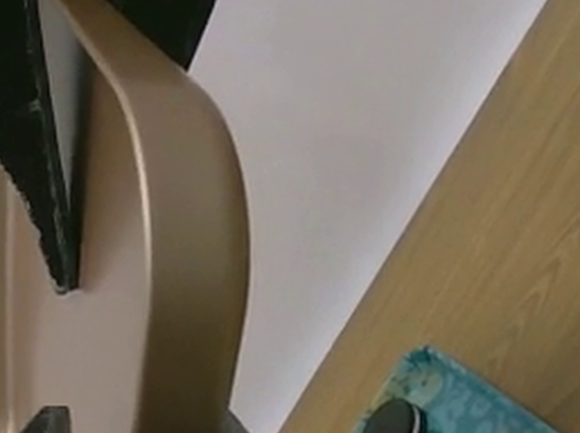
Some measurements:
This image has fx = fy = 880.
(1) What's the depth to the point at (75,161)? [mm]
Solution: 187mm.
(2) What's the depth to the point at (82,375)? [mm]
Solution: 201mm.
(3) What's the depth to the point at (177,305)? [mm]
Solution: 100mm.
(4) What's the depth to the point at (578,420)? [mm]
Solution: 416mm.
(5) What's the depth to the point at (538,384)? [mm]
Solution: 453mm.
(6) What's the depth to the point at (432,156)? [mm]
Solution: 681mm.
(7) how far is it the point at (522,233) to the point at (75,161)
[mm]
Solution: 393mm.
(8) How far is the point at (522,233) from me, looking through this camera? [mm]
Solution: 537mm.
